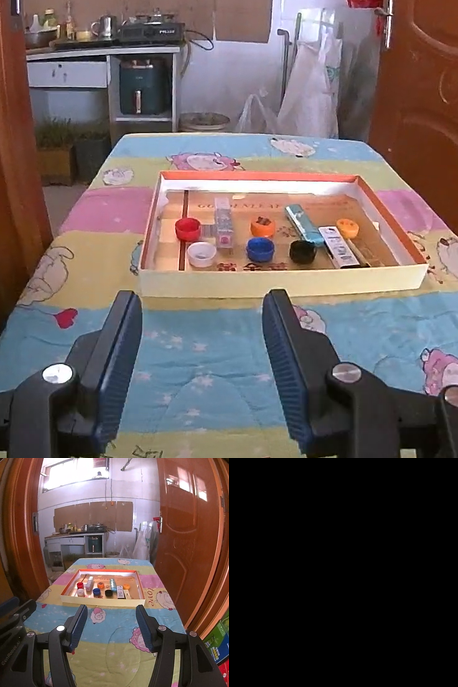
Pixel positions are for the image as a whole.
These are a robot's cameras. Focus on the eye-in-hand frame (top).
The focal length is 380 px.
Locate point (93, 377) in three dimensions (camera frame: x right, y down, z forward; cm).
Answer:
(-3.0, 3.4, 7.8)

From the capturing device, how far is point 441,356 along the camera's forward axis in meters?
0.30

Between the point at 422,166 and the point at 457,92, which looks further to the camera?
the point at 422,166

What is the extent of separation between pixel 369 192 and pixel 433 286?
6.96 inches

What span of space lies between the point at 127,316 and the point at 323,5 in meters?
2.40

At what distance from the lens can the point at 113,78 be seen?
5.626ft

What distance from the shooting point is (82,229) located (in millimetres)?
448

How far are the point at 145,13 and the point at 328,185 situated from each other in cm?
193.6

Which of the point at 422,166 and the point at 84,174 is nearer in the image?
the point at 422,166

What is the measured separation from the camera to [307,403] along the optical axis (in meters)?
0.08

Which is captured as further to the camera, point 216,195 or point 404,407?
point 216,195

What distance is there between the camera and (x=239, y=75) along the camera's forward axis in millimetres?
2169

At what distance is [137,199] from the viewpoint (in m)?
0.52

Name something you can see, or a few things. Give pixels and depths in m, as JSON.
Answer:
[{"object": "pastel cartoon-sheep cloth", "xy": [209, 388], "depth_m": 0.277}, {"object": "kitchen counter", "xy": [146, 49], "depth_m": 1.586}]

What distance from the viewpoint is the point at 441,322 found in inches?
13.29

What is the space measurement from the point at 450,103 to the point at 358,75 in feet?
3.33

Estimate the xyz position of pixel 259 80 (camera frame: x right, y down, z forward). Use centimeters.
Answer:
(19.1, -89.9, 219.1)

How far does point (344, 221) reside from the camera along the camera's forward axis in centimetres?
46.9
